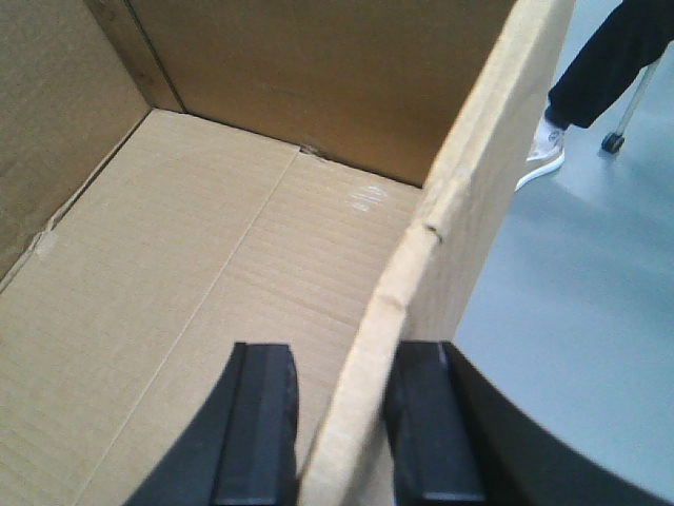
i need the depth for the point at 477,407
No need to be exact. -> It's roughly 8 cm from the lens.
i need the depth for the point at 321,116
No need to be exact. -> It's roughly 34 cm from the lens.
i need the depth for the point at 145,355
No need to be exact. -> It's roughly 31 cm from the lens.
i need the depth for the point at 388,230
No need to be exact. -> It's roughly 35 cm from the lens.
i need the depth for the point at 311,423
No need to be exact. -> It's roughly 29 cm from the lens.
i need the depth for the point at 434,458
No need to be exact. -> It's roughly 8 cm from the lens.
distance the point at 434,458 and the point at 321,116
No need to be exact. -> About 29 cm, straight-line.
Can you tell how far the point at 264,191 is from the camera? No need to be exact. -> I'd estimate 37 cm.
